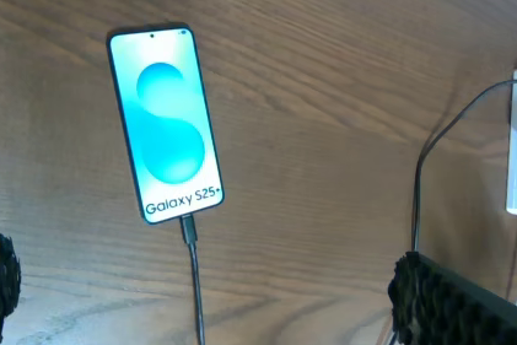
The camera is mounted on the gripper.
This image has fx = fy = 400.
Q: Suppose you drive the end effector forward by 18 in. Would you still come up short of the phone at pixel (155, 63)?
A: Nope
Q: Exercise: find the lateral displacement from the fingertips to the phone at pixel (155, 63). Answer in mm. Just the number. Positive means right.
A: -41
